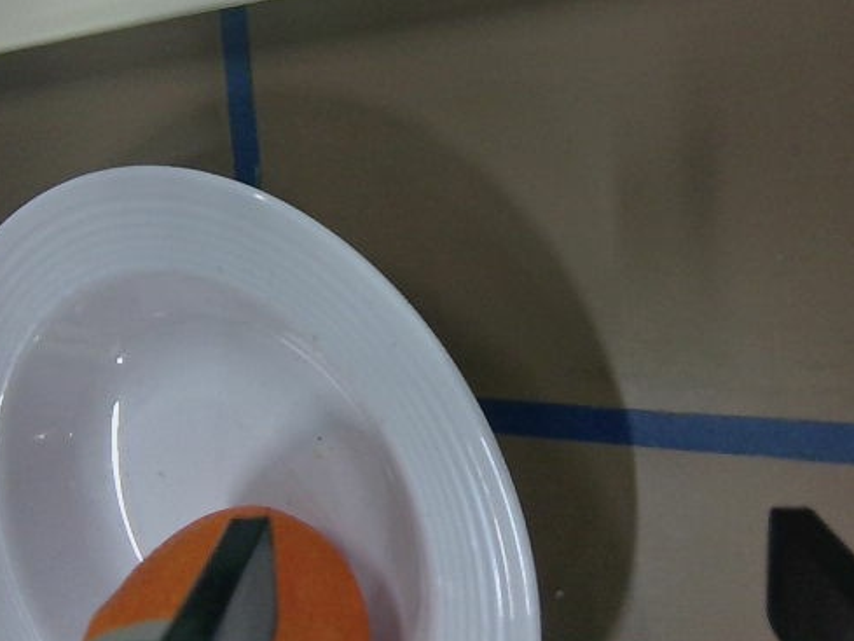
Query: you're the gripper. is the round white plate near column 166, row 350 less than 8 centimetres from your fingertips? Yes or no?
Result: no
